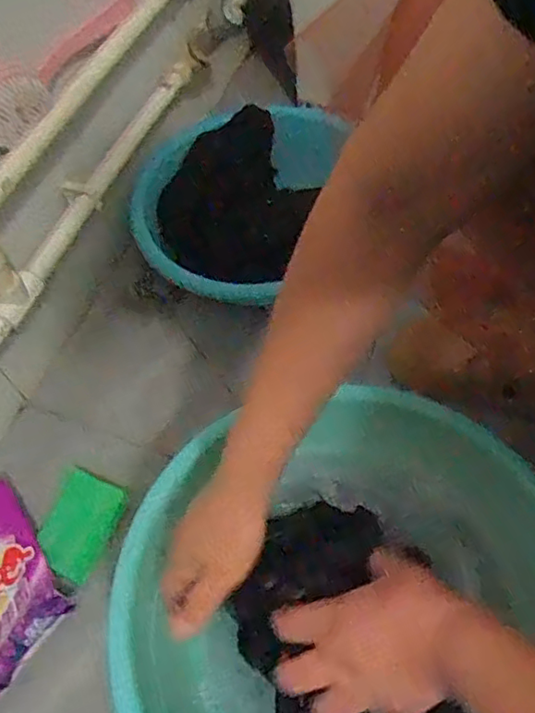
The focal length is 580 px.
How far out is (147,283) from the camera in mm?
852

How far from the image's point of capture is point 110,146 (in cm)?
71.2

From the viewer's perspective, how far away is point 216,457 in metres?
0.530

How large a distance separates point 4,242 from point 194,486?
367mm

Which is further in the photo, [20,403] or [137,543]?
[20,403]

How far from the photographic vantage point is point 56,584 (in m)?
0.604

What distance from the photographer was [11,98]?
0.557 metres

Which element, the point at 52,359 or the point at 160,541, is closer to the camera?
the point at 160,541

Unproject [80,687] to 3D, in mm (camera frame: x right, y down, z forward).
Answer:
(-184, 326, 581)

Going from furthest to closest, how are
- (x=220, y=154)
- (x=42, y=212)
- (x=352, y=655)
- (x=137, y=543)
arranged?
(x=220, y=154) > (x=42, y=212) > (x=137, y=543) > (x=352, y=655)

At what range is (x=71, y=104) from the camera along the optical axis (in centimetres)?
61.3

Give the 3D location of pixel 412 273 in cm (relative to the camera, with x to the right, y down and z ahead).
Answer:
(9.1, -5.2, 36.8)

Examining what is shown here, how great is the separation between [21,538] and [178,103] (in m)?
0.623

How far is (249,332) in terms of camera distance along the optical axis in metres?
0.796

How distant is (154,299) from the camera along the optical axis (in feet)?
2.813

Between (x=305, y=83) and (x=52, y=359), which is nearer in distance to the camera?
(x=52, y=359)

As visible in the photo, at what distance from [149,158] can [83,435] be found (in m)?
0.386

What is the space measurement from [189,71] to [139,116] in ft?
0.491

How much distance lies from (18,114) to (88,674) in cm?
56.1

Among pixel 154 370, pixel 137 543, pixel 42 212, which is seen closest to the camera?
pixel 137 543

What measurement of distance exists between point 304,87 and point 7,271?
2.155ft

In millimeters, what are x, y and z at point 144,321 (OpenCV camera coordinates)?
(-182, -52, 858)

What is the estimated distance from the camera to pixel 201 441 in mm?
539
